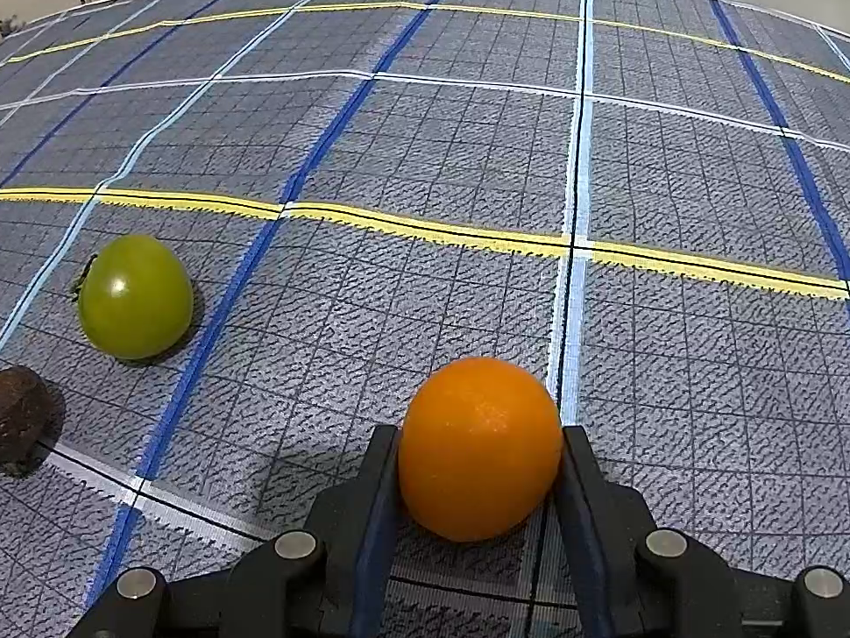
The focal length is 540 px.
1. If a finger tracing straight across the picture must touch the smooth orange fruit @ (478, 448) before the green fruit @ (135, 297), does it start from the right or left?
right
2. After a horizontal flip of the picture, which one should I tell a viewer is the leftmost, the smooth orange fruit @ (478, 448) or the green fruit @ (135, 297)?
the smooth orange fruit
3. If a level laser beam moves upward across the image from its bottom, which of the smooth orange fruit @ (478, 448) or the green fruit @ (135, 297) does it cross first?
the smooth orange fruit
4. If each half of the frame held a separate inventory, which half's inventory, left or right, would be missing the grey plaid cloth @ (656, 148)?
left
